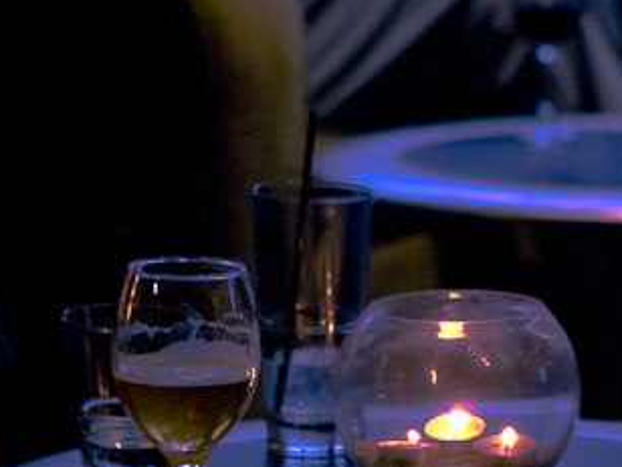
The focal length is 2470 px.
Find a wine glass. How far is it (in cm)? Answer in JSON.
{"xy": [186, 383], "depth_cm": 127.9}
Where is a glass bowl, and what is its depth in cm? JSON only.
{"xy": [457, 397], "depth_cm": 130.3}
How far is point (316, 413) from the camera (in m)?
1.449
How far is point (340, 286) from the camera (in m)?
1.511
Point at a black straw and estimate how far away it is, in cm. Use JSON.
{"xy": [297, 265], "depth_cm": 141.3}
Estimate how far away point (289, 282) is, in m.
1.466
